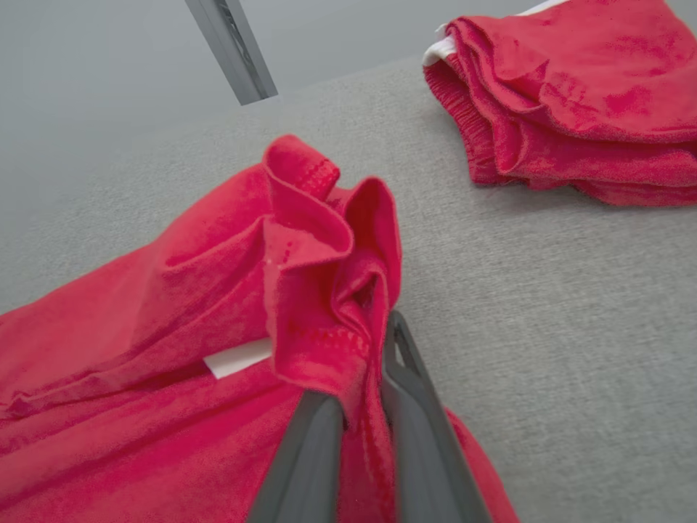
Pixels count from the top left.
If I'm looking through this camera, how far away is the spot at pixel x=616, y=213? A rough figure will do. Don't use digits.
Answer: fifteen centimetres
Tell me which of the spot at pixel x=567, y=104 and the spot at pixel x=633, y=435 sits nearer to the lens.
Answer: the spot at pixel x=633, y=435
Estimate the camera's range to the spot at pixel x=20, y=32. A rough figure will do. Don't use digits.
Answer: forty-six centimetres
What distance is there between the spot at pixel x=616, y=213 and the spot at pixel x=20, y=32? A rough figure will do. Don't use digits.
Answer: seventy centimetres
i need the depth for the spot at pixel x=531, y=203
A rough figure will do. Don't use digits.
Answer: sixteen centimetres
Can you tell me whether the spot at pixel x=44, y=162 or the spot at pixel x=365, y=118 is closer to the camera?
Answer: the spot at pixel x=365, y=118
